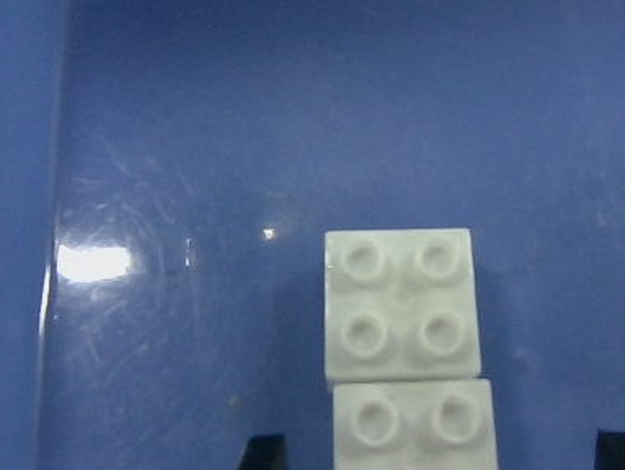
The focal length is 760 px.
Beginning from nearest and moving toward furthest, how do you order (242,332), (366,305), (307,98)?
(366,305) → (242,332) → (307,98)

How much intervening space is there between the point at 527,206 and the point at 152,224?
93 millimetres

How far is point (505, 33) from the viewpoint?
206 millimetres

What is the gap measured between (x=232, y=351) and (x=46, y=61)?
0.092 metres

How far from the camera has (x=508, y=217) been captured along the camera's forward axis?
18.7 centimetres

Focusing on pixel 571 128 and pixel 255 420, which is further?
pixel 571 128

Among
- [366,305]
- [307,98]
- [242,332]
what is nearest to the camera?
[366,305]

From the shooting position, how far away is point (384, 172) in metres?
0.193

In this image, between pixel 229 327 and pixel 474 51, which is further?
pixel 474 51

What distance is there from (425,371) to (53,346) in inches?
3.37

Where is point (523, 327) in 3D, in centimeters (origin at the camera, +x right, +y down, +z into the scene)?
(5.0, 2.2, 17.7)

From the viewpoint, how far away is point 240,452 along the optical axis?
171 mm

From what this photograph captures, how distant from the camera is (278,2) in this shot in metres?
0.212

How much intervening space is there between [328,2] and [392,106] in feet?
0.124

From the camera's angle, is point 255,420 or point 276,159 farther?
point 276,159

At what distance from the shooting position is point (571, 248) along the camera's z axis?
183 millimetres

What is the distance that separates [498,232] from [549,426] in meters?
0.047

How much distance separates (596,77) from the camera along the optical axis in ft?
0.655

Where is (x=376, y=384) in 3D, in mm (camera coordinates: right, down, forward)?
(13, 30, 154)

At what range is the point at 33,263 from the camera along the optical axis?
0.608ft

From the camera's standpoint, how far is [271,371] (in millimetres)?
177

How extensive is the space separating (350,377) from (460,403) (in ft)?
0.075

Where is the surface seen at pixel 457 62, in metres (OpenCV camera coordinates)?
(0.040, -0.047, 0.203)
